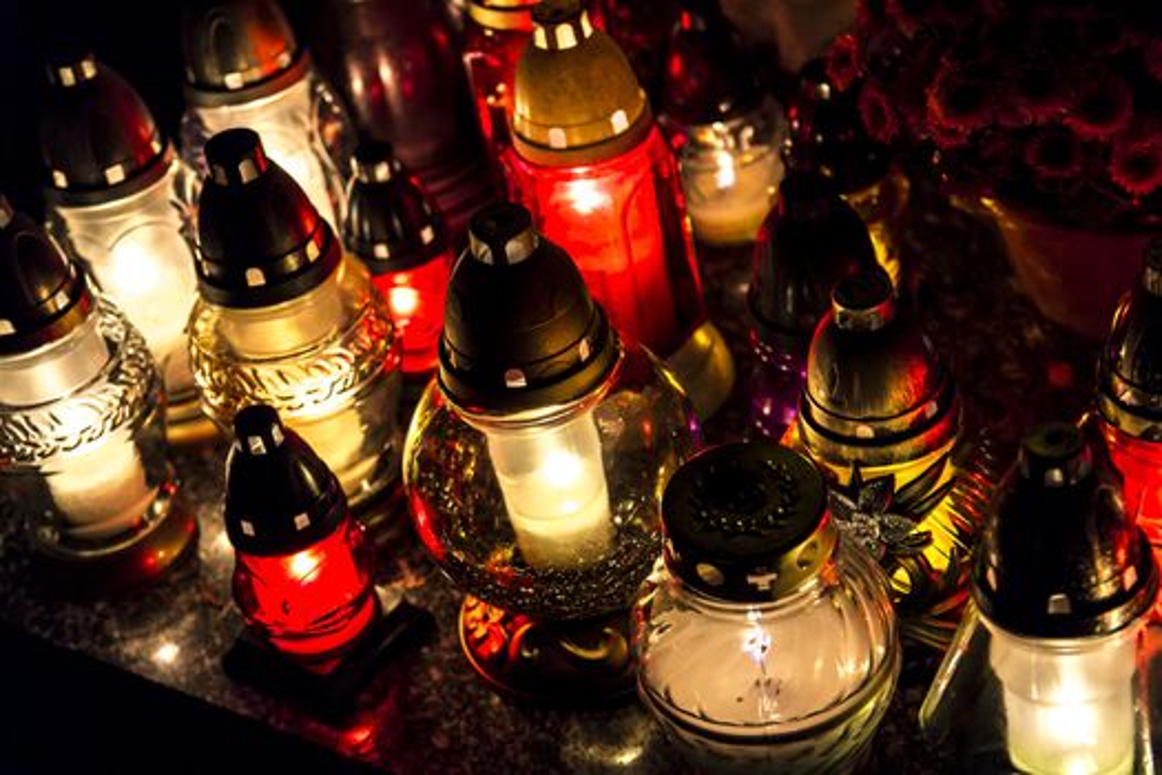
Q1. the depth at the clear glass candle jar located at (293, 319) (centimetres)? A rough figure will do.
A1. Depth: 149 cm.

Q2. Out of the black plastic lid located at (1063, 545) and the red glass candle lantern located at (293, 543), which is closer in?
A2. That would be the black plastic lid.

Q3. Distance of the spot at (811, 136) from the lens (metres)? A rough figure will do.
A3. About 1.53 m from the camera.

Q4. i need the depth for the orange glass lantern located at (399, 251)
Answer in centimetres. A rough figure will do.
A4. It's 158 cm away.

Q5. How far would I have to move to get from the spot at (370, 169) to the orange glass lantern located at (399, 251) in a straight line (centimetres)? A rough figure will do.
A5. Roughly 6 cm.

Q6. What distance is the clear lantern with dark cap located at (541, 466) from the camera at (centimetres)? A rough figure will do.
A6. 138 cm from the camera.

